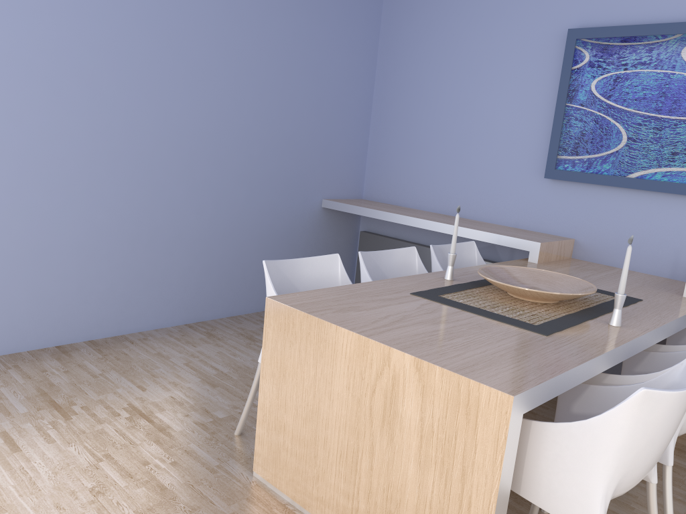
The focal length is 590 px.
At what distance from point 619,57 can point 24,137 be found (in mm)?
3275

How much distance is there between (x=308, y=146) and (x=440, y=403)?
10.1 feet

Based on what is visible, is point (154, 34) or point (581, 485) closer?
point (581, 485)

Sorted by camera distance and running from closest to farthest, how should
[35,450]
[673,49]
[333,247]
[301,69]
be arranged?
[35,450]
[673,49]
[301,69]
[333,247]

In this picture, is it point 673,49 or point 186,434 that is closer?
point 186,434

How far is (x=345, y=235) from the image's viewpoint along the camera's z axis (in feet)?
16.1

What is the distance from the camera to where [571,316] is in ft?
7.57

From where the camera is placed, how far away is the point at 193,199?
3.82 metres

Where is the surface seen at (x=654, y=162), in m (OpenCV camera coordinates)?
(1.74, -0.53, 3.31)

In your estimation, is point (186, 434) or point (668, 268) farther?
point (668, 268)

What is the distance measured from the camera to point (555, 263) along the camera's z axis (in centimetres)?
349

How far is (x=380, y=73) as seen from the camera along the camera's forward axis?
4731 mm

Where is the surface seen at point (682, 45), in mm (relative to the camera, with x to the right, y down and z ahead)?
(1814, -1128, 3170)

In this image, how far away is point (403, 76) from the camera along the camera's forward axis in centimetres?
457

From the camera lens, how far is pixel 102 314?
3.54 m

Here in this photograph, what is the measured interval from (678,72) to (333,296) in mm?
2356

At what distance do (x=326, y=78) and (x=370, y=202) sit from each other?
3.31 feet

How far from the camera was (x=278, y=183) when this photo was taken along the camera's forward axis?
169 inches

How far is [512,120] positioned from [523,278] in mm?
1616

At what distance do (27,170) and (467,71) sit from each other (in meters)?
2.87

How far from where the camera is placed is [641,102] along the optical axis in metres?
3.33

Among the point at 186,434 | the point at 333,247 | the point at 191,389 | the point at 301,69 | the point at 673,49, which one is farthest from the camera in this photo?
the point at 333,247

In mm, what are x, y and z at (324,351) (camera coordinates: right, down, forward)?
(-61, 311, 1964)
